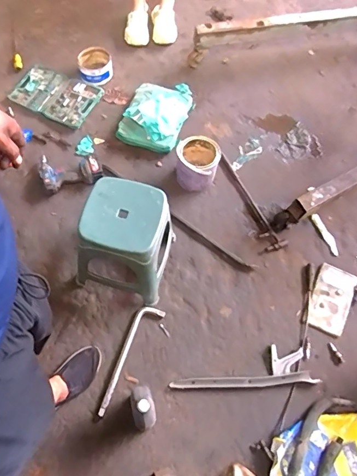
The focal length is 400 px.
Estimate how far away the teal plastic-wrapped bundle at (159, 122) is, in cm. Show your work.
Endpoints: (182, 83), (150, 150)
True size: about 33.0 cm
Size in pixels = sqrt((182 - 150)^2 + (150 - 83)^2) = 74 px
Depth = focal length * true size / size in pixels = 400 * 33.0 / 74 = 178.4 cm
